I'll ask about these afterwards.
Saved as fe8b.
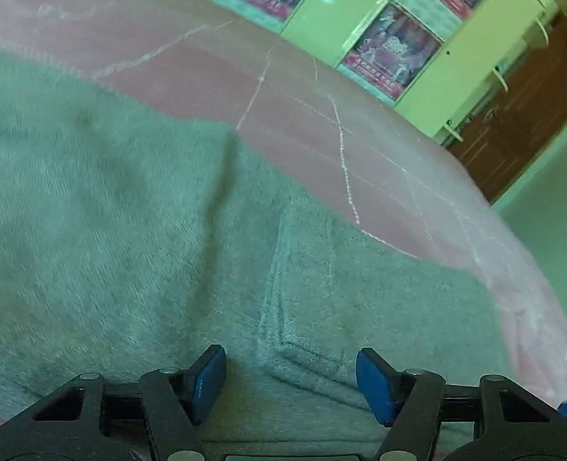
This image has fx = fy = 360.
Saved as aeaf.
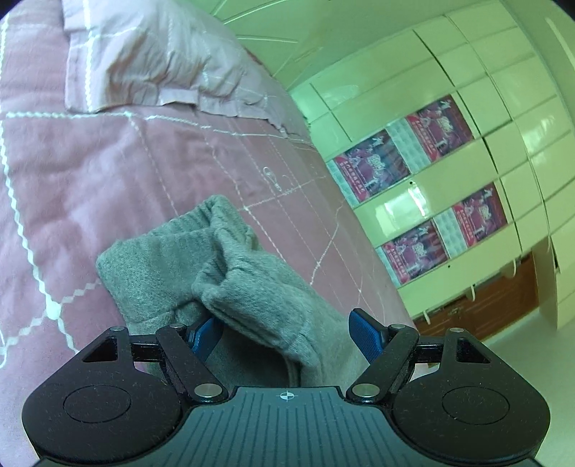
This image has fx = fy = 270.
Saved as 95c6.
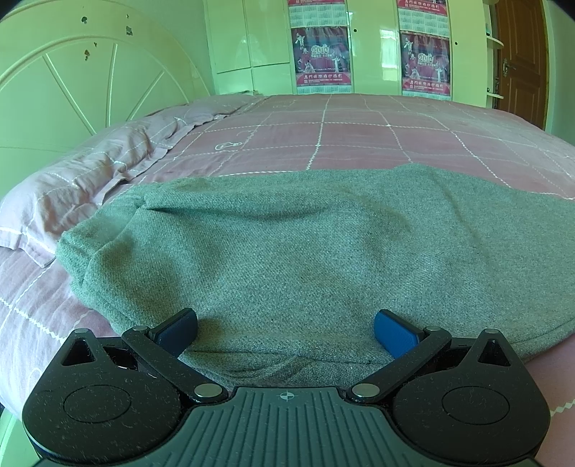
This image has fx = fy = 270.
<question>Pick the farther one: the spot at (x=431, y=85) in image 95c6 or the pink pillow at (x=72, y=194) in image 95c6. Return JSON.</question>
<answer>{"answer": "spot at (x=431, y=85) in image 95c6"}</answer>
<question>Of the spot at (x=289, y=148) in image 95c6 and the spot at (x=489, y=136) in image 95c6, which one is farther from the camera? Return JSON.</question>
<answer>{"answer": "spot at (x=489, y=136) in image 95c6"}</answer>
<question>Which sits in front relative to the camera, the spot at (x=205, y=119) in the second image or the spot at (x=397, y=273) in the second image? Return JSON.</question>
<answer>{"answer": "spot at (x=205, y=119) in the second image"}</answer>
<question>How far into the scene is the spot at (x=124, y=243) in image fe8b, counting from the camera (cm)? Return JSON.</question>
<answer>{"answer_cm": 15.0}</answer>
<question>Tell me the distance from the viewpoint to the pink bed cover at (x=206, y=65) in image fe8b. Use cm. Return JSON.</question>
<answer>{"answer_cm": 44.6}</answer>
